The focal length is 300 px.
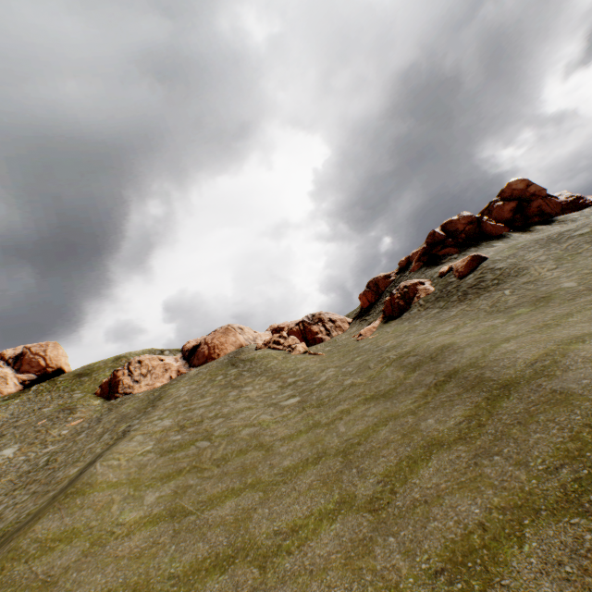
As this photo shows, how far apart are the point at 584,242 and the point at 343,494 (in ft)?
79.6

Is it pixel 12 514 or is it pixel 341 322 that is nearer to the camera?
pixel 12 514

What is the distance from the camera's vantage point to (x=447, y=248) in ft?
117

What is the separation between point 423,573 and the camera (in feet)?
17.7

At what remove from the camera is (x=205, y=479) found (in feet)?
41.7

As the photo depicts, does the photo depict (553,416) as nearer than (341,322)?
Yes

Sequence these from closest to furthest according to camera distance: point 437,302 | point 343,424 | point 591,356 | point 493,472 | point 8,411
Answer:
point 493,472
point 591,356
point 343,424
point 437,302
point 8,411

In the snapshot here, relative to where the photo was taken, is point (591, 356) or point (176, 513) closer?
point (591, 356)

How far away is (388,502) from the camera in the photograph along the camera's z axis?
7477mm

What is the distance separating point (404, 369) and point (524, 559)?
11321 millimetres

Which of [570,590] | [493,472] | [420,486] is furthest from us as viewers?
[420,486]

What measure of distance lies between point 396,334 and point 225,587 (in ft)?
71.3

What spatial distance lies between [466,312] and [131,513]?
2208cm

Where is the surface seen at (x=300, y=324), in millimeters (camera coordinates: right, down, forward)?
(641, 4346, 45594)

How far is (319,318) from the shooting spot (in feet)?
151

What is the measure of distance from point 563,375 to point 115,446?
24.1 meters

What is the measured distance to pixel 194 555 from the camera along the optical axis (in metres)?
8.41

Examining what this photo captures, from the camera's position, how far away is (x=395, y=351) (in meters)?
20.0

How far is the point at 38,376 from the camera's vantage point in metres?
64.0

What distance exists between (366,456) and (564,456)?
545 centimetres

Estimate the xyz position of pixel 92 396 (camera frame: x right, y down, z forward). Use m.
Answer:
(-32.28, 15.88, 46.84)

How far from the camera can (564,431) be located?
6.32 m

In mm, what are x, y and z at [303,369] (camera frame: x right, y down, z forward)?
(697, 6518, 26234)
